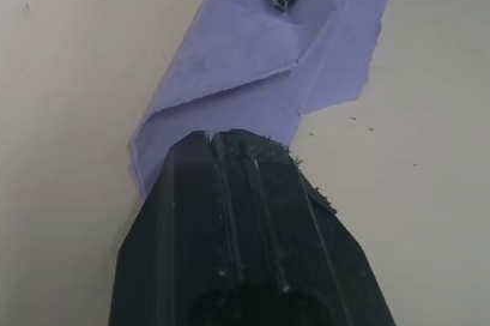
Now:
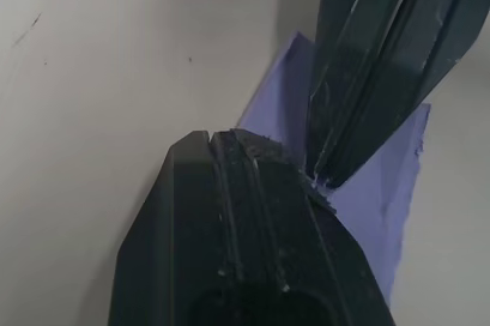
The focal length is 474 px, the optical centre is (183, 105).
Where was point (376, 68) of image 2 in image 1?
moved
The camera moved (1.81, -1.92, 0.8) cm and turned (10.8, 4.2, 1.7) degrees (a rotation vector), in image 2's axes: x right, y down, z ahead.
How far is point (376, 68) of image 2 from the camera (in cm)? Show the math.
In image 1: it moved, so can't triangulate
Estimated depth ≈ 9.4 cm
